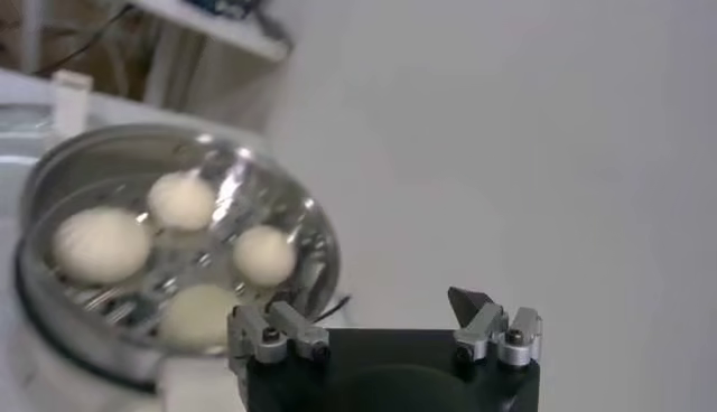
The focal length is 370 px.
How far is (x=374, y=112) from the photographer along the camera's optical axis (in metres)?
0.674

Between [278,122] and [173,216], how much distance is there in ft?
2.141

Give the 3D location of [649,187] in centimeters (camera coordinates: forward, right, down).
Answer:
(33.6, 26.5, -1.9)

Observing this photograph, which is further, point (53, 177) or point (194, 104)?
point (194, 104)

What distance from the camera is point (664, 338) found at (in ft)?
1.048

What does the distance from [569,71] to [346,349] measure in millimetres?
400

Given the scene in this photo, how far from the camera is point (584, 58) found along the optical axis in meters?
0.390

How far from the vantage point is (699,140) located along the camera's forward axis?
0.310 metres

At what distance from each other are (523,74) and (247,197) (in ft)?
1.239

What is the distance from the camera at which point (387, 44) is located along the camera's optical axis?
0.661m

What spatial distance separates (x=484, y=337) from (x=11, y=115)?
0.777 m

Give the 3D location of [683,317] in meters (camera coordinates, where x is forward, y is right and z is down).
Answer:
(0.311, 0.274, 0.094)

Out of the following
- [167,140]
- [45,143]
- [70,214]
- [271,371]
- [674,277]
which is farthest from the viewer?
[45,143]

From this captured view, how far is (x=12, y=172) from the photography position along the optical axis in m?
0.521

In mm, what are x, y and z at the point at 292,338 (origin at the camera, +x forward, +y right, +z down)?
(154, -29, 55)

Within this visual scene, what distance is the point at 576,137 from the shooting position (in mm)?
390

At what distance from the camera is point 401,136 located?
24.14 inches

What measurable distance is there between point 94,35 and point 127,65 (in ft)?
0.549

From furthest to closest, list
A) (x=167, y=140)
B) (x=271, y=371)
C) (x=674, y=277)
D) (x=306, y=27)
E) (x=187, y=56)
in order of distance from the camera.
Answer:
(x=187, y=56) > (x=306, y=27) > (x=167, y=140) > (x=674, y=277) > (x=271, y=371)

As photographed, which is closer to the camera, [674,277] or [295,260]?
[674,277]

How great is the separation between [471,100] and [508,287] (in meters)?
0.253

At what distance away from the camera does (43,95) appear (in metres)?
0.648

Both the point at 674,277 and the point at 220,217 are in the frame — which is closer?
the point at 674,277
